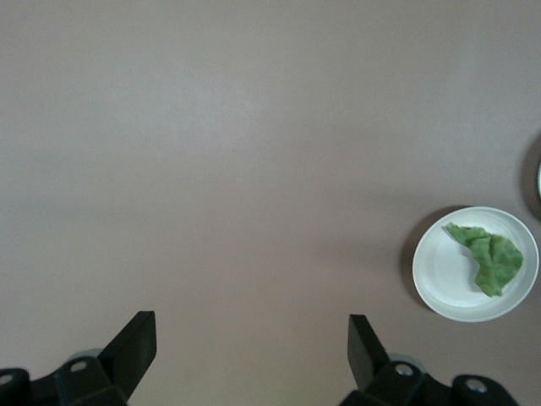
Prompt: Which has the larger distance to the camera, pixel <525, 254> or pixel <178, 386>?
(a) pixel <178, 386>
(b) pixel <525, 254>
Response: a

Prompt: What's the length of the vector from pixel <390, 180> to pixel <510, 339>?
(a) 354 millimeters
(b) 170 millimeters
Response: a

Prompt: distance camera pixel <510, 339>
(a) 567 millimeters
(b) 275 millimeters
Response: a

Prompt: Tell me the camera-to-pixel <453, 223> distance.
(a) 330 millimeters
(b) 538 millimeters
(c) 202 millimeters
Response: b

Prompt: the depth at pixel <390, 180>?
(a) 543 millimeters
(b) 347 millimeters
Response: a

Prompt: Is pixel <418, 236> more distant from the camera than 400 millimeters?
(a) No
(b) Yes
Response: b

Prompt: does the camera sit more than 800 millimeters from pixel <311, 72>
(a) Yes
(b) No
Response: b

